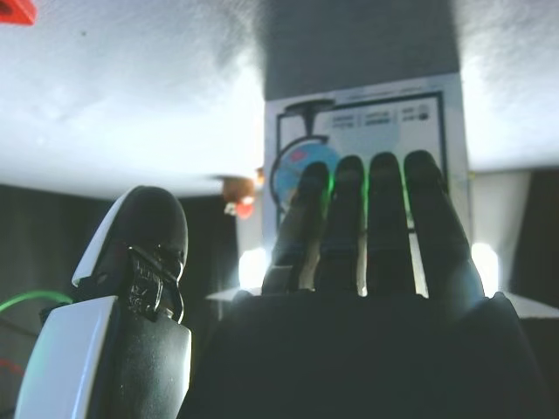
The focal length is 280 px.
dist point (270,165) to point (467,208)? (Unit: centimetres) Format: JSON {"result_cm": 12.6}
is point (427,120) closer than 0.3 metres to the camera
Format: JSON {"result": true}
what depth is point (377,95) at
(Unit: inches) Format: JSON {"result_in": 7.2}
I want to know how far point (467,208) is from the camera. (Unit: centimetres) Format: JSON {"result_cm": 15.9}
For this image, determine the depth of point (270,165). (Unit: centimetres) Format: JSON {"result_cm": 20.0}
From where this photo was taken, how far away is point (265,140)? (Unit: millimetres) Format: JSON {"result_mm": 205}
